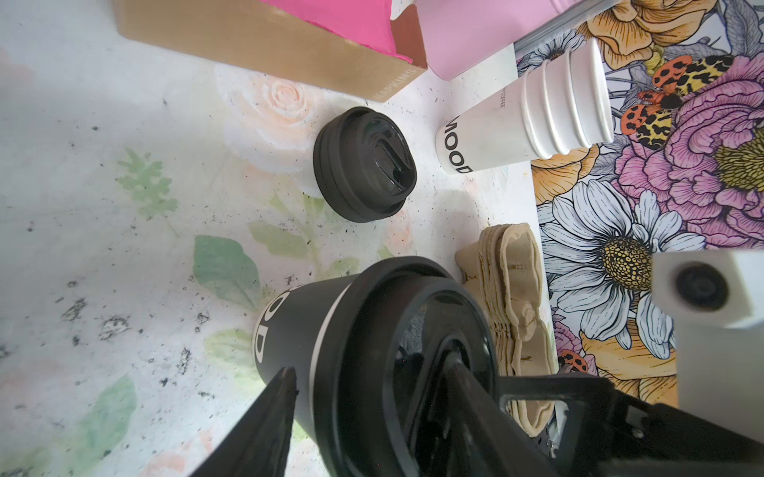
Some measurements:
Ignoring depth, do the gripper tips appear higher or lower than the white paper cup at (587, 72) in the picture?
In the picture, the gripper tips appear lower than the white paper cup at (587, 72).
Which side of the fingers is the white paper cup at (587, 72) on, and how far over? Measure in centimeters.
Maybe 17.7 cm to the right.
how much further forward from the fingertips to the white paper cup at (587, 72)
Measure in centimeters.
19.1 cm from the fingertips.
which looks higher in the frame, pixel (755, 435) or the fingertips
In the frame, the fingertips appear higher than pixel (755, 435).
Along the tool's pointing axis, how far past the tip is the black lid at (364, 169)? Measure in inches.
Something like 5.2 in.
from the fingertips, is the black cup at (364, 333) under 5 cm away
Yes.
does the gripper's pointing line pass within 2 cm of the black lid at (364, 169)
No.
